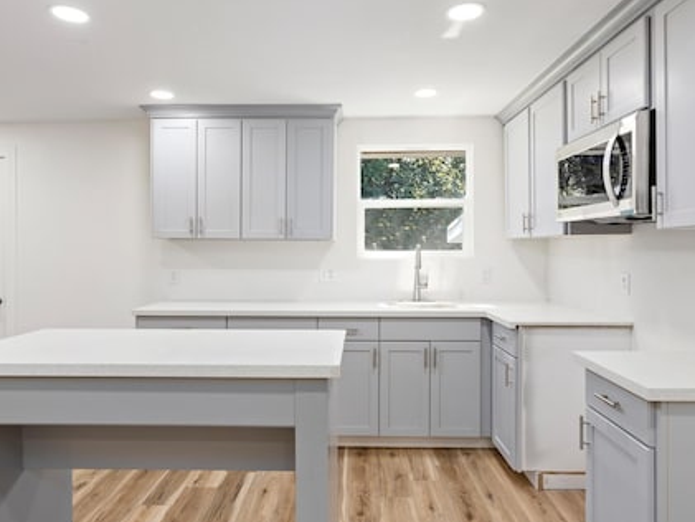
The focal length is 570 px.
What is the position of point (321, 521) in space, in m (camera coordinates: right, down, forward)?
(-0.07, 0.73, 1.60)

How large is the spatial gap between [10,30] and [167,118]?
1336 millimetres

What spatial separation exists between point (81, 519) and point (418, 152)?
313 centimetres

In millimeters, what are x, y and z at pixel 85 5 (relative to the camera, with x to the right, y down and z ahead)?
(-1083, -1052, 2367)

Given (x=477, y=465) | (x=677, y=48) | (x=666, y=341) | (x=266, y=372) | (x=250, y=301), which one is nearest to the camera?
(x=266, y=372)

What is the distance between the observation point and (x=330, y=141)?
3.87 m

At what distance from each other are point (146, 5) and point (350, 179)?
82.9 inches

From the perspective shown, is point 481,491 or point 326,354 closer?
point 326,354

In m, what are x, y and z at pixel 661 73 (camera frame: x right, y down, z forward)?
(1.14, -0.68, 2.10)

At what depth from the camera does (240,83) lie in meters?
3.39

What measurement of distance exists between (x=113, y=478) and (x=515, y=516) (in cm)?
212

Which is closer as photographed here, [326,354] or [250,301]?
[326,354]

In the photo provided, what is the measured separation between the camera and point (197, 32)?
8.62 ft

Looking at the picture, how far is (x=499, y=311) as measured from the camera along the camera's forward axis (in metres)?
3.46

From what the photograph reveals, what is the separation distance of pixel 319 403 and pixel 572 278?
8.70 ft

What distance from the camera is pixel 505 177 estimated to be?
405cm

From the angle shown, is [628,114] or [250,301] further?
[250,301]

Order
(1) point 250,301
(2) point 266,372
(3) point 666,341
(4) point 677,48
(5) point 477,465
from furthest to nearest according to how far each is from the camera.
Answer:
(1) point 250,301 > (5) point 477,465 > (3) point 666,341 > (4) point 677,48 > (2) point 266,372

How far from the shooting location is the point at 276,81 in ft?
11.0

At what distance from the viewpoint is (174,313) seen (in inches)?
141

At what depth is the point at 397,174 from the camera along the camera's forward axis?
4289mm

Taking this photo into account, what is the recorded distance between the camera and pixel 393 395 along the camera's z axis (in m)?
3.58

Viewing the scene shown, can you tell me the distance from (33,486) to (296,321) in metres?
1.80
